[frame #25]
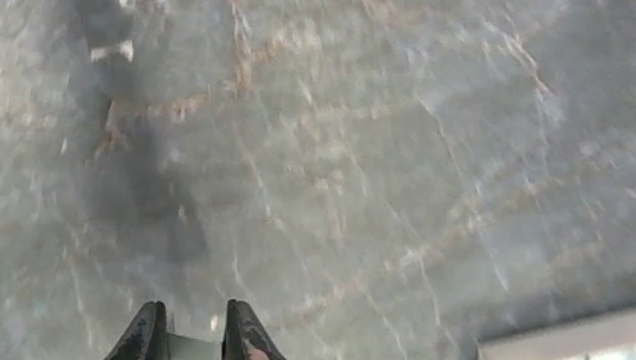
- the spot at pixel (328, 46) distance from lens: 14.7cm
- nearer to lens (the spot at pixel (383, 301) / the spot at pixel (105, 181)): the spot at pixel (105, 181)
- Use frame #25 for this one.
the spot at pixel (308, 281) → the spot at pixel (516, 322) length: 6.5cm
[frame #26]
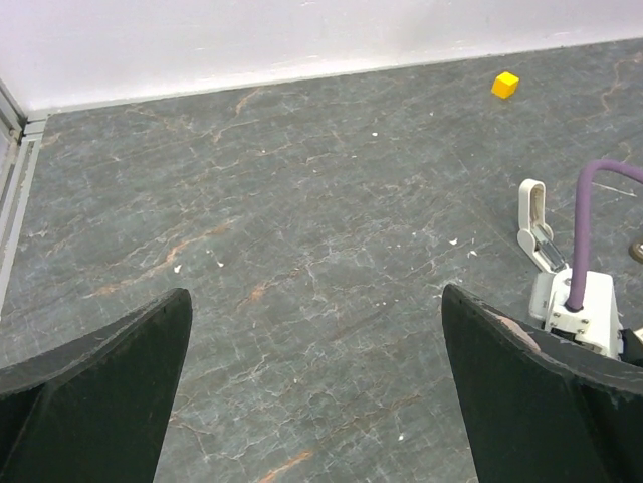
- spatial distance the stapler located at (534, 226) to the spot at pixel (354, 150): 24.7cm
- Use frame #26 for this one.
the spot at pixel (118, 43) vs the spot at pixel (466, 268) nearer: the spot at pixel (466, 268)
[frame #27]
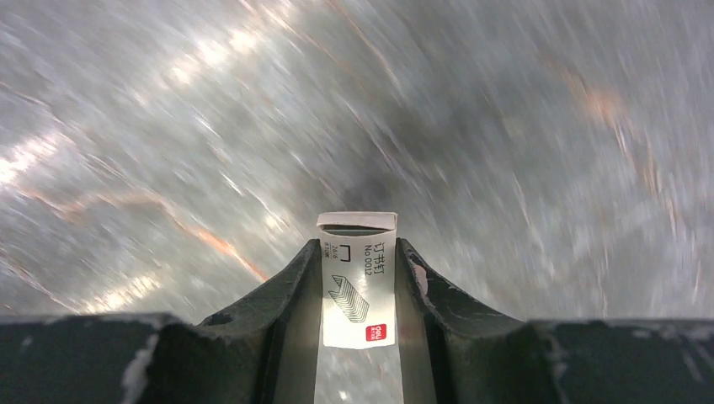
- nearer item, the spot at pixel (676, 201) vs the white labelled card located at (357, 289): the white labelled card located at (357, 289)
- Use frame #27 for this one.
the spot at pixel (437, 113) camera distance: 15.2cm
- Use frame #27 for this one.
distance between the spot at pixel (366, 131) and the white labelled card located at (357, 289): 6.5cm
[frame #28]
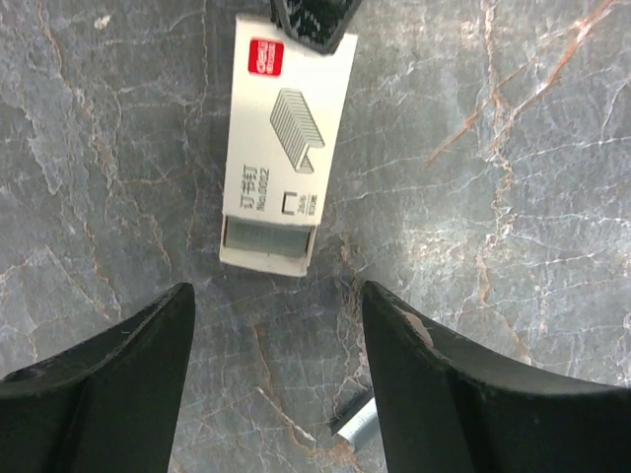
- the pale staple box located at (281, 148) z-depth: 11.7cm
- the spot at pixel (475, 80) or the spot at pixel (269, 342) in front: the spot at pixel (475, 80)
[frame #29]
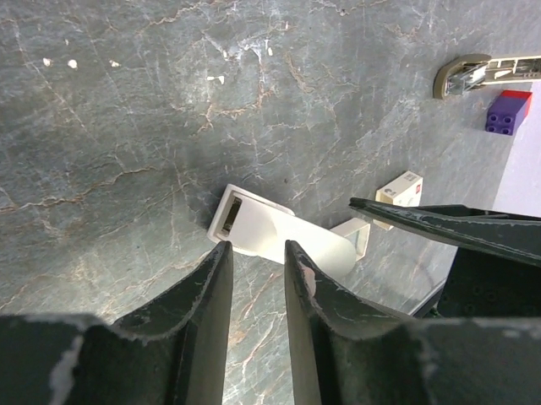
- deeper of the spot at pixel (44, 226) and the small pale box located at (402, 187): the small pale box located at (402, 187)
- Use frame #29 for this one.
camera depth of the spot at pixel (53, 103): 11.3cm
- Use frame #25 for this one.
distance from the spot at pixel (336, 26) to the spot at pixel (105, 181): 6.1cm
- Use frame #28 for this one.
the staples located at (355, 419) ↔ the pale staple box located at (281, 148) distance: 11.4cm
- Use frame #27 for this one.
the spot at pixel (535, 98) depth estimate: 15.2cm
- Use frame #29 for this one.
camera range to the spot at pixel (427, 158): 36.0cm
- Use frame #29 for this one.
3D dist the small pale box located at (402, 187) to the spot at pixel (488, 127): 24.8cm
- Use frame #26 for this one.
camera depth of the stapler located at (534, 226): 48.7cm
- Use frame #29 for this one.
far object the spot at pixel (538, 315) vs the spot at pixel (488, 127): the spot at pixel (488, 127)
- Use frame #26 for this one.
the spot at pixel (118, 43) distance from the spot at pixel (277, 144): 27.6cm
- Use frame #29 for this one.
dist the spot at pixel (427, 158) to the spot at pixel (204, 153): 27.0cm
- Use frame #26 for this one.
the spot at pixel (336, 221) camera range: 52.0cm
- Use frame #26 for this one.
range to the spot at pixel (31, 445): 6.6cm
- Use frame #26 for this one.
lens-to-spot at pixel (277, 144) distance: 60.1cm
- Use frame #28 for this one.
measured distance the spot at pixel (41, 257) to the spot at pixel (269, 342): 9.1cm
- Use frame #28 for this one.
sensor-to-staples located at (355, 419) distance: 17.1cm
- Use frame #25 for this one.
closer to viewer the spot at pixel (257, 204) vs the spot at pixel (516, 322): the spot at pixel (257, 204)
